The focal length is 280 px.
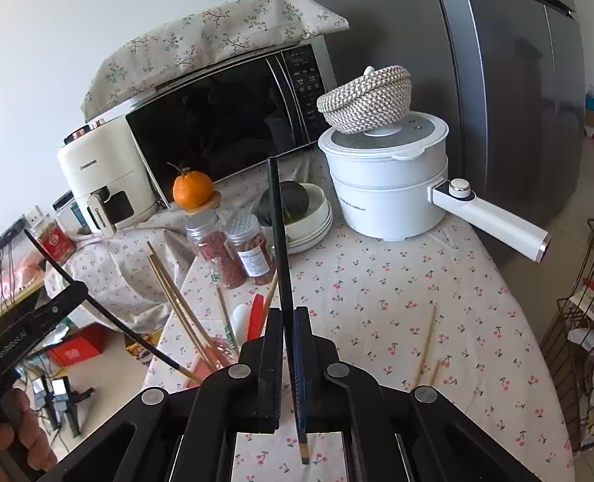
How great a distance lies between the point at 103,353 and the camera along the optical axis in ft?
2.87

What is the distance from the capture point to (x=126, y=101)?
45.5 cm

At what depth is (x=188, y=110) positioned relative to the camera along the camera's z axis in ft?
1.72

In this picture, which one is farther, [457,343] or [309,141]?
[309,141]

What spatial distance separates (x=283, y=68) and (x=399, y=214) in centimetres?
39.8

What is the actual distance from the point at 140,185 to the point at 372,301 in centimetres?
61.7

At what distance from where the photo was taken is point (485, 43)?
0.32m

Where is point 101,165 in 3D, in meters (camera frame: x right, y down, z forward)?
(-0.478, -0.188, 0.551)

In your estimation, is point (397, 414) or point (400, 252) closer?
point (397, 414)

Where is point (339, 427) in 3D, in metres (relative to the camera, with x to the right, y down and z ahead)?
(0.013, 0.054, 0.067)

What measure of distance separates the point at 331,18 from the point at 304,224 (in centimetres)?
44.4

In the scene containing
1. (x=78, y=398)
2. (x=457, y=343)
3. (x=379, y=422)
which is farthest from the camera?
(x=78, y=398)

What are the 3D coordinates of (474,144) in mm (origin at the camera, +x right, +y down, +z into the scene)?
(358, -194, 461)

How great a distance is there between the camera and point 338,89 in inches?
15.89

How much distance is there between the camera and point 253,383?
0.260 feet

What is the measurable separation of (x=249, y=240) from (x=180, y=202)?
18.2 centimetres

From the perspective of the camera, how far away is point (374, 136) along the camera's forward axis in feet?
1.44

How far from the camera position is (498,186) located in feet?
1.63

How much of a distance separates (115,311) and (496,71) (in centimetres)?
109.5

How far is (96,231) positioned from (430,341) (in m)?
0.80

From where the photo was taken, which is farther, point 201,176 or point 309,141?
point 309,141

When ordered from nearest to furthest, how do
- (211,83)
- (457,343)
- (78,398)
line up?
1. (457,343)
2. (211,83)
3. (78,398)

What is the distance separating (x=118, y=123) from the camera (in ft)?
1.84
